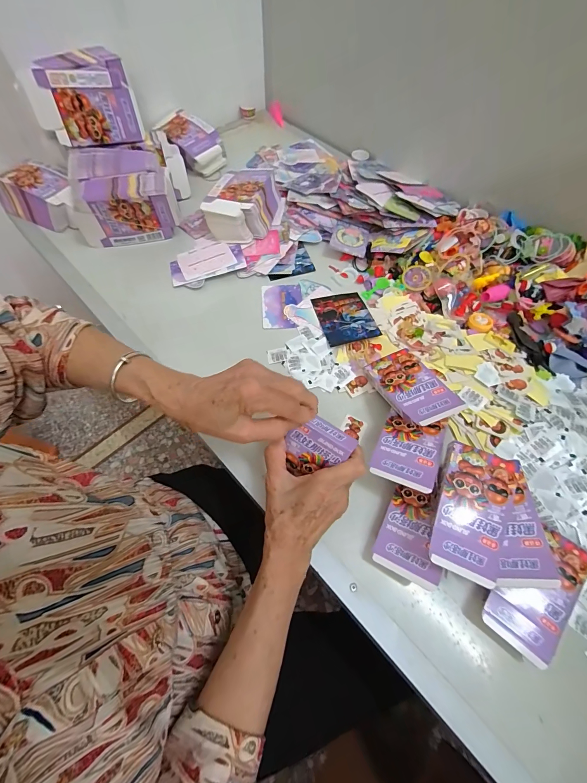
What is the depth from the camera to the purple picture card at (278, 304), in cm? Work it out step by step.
Edges: (283, 284), (283, 329)
Actual size parallel to the image plane ≈ 7.0 cm
Apparent size = 329 - 284 = 45 px
Focal length ≈ 320 px
Distance = focal length · actual size / apparent size = 320 · 7.0 / 45 = 49.8 cm
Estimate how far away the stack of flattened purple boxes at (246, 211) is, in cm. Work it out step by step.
Edges: (200, 207), (280, 207)
Actual size parallel to the image plane ≈ 13.9 cm
Apparent size = 280 - 200 = 80 px
Distance = focal length · actual size / apparent size = 320 · 13.9 / 80 = 55.6 cm
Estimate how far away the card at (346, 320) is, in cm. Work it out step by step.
Edges: (311, 301), (380, 334)
Actual size parallel to the image plane ≈ 11.8 cm
Apparent size = √((380 - 311)² + (334 - 301)²) = 76 px
Distance = focal length · actual size / apparent size = 320 · 11.8 / 76 = 49.7 cm
